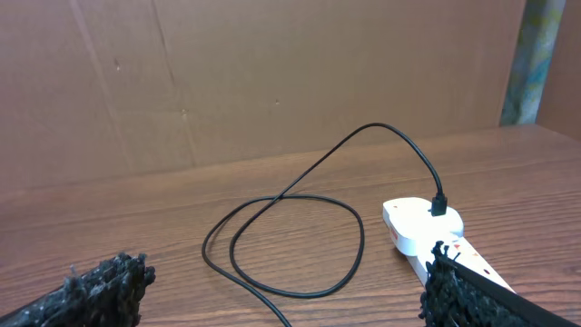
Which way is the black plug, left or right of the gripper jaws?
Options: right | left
right
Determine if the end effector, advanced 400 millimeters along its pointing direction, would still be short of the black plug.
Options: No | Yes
No
